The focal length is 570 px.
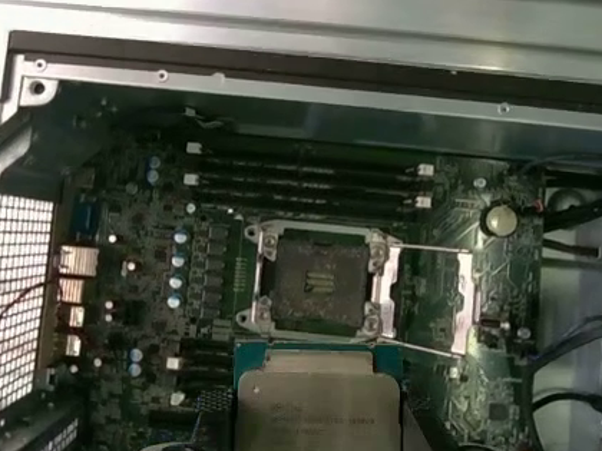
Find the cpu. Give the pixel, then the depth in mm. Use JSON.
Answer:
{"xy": [317, 443], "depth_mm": 151}

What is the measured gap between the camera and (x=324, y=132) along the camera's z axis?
0.345m

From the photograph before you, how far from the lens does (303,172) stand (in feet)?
1.219

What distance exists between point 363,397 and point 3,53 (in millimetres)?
190

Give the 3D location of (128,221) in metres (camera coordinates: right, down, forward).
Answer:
(-0.113, -0.003, 0.369)

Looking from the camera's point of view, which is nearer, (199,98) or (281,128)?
(199,98)

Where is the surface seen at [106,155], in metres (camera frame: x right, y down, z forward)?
(-0.128, -0.046, 0.367)

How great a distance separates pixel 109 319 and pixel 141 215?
0.069 m

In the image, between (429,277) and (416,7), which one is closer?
(429,277)

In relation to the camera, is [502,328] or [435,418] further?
[502,328]

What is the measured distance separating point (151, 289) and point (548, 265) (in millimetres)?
265

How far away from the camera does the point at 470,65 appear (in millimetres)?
401

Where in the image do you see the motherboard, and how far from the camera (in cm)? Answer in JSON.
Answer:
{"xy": [142, 271], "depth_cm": 36.8}

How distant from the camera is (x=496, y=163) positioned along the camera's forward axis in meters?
0.378

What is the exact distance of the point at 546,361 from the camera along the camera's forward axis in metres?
0.343

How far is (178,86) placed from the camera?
0.223 meters

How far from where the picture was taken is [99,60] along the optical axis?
0.222 metres

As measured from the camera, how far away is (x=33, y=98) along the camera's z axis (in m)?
0.223

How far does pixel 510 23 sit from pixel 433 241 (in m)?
0.170
